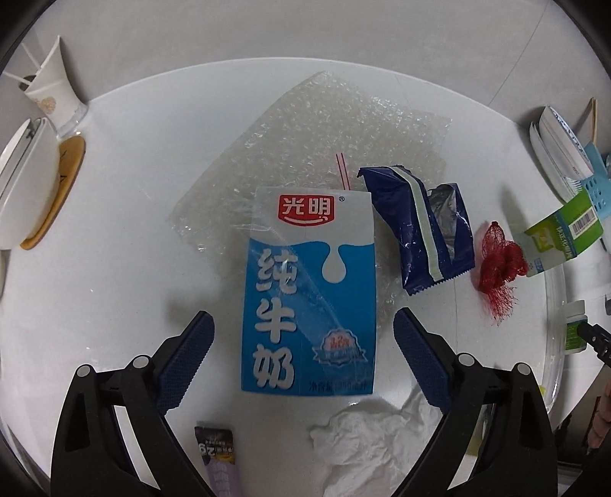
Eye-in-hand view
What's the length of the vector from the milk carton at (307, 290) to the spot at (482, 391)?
Approximately 85 mm.
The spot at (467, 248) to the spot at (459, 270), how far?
Approximately 16 mm.
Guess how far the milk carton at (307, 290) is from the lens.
Approximately 108 mm.
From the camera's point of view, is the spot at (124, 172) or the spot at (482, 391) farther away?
The spot at (124, 172).
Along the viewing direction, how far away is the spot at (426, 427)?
Approximately 123 mm.
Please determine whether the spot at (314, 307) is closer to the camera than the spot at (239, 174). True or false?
True.
